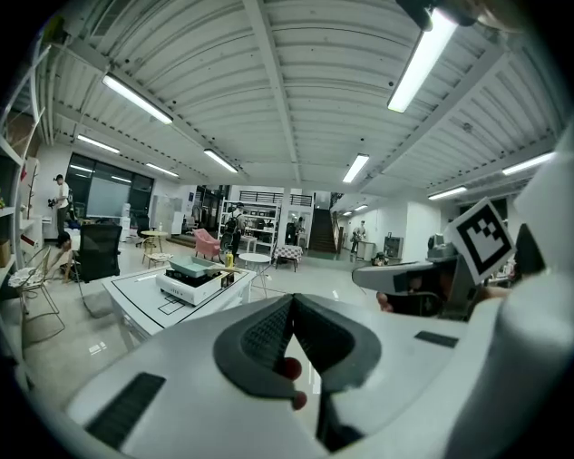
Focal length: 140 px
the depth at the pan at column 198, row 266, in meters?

Around 0.664 meters.

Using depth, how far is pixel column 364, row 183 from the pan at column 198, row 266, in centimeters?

428.3 centimeters or so.

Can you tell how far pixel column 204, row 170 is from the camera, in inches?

About 163.3 inches from the camera.

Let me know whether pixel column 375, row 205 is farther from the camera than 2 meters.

yes

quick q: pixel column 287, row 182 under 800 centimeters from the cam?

yes

